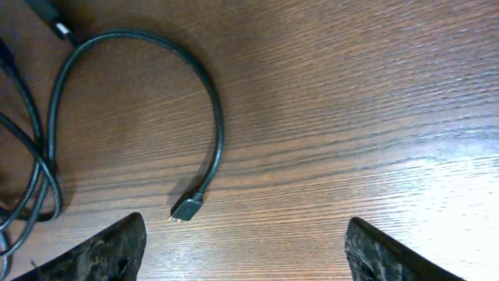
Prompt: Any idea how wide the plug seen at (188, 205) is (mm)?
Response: 16 millimeters

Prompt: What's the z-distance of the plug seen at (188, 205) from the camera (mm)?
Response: 179 millimeters

